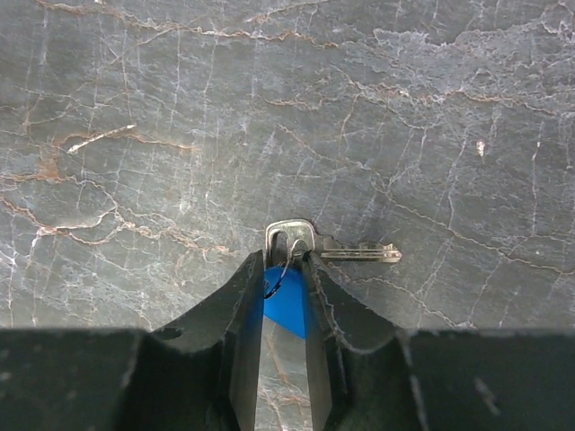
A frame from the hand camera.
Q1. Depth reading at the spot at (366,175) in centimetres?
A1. roughly 15.3cm

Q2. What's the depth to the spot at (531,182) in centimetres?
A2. roughly 14.5cm

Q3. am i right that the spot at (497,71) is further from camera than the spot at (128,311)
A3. nope

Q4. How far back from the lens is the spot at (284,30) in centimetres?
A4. roughly 15.5cm

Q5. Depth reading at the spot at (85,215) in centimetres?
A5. roughly 17.0cm

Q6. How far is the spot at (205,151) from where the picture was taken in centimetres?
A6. roughly 16.2cm

